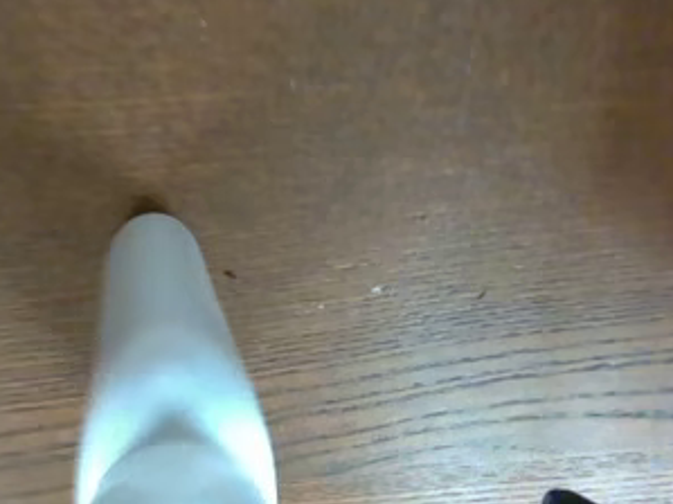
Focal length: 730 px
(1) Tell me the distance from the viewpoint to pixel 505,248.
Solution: Approximately 0.224 m.
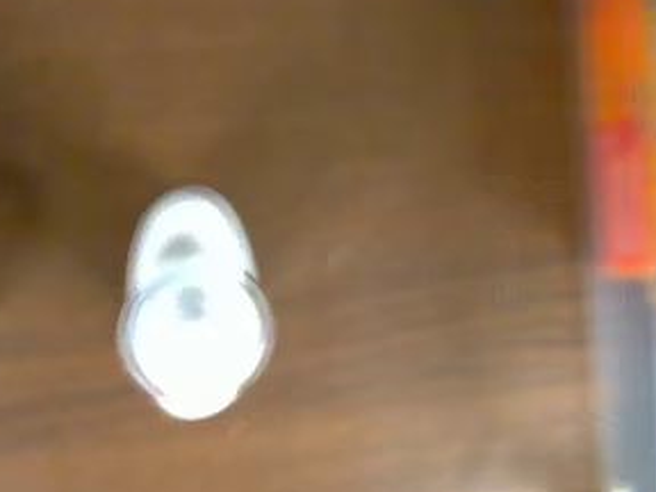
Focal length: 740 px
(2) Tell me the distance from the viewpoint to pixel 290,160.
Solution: Approximately 0.304 m.
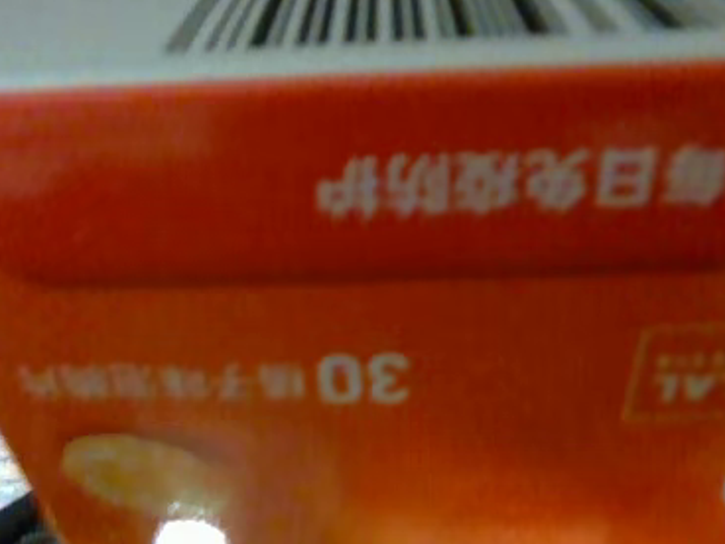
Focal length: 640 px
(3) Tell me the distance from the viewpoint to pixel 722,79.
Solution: Approximately 0.035 m.
